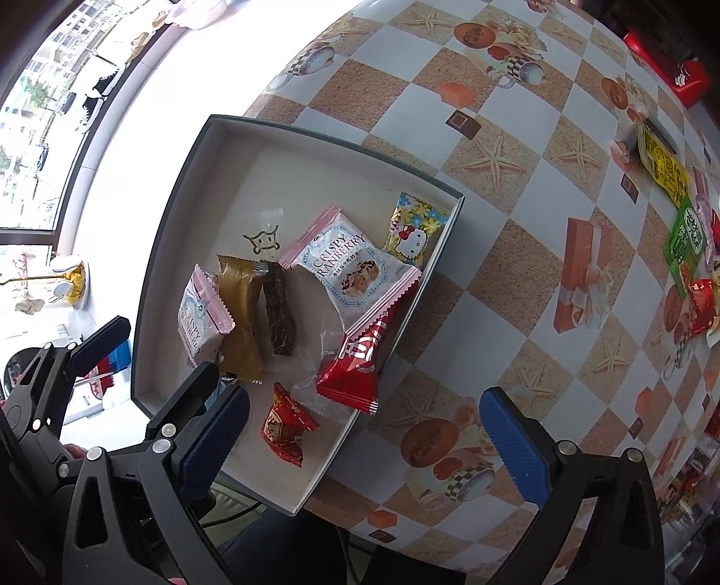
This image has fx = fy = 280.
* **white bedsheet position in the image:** not in view
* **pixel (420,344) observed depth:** 27 centimetres
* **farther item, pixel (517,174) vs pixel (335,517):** pixel (335,517)
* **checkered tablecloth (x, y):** (518,189)
